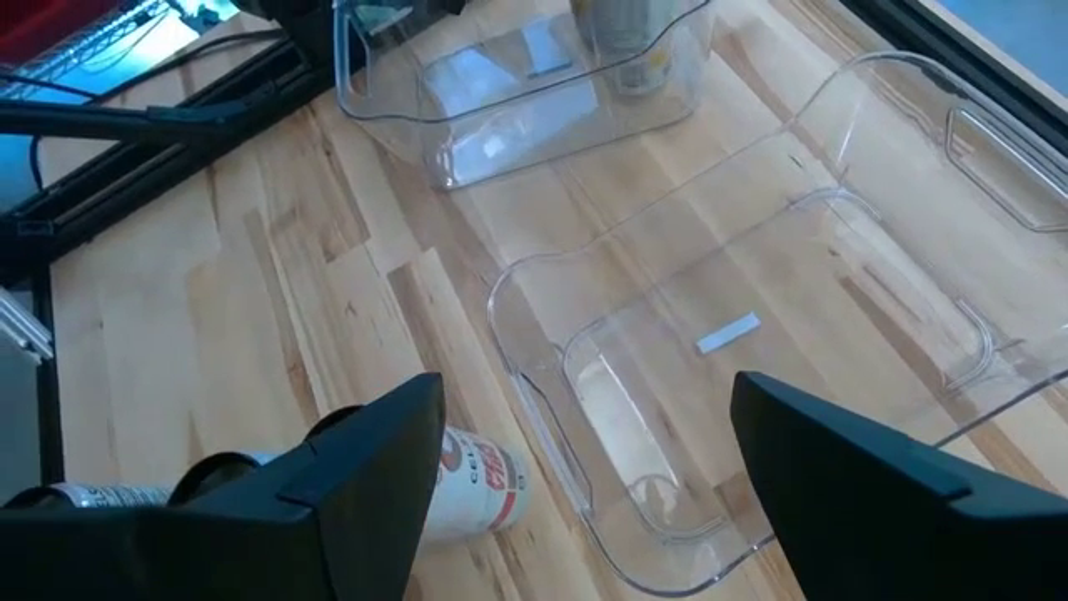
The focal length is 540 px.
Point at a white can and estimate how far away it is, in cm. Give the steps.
Pixel: (479, 499)
Endpoints: (471, 535), (491, 441)
Apparent span = √((491 − 471)² + (535 − 441)²) = 96 px
Real span ≈ 4.9 cm
Distance = focal length × real span ÷ apparent span = 540 × 4.9 ÷ 96 = 27.6 cm
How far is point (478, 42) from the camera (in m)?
0.490
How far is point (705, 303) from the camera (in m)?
0.356
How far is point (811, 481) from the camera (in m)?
0.080
